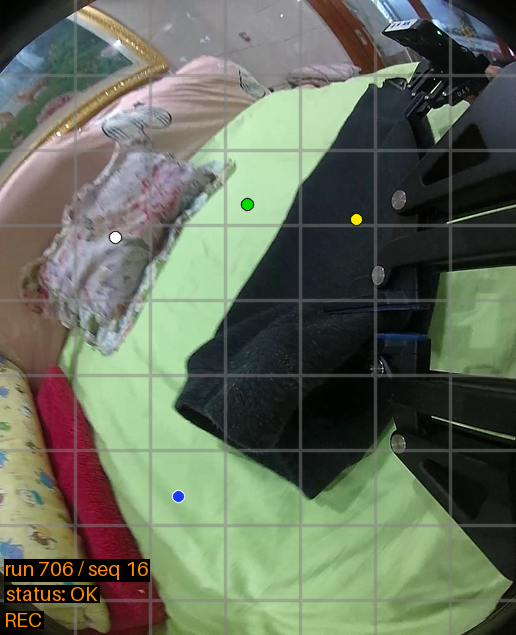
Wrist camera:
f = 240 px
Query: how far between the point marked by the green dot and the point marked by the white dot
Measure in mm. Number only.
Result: 253
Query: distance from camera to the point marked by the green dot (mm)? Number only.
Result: 354
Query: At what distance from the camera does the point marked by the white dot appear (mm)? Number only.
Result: 376
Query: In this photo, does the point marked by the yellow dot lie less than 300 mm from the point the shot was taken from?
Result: Yep
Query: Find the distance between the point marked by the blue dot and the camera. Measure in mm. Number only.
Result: 166
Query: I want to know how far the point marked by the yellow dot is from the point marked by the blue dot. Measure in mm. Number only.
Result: 275
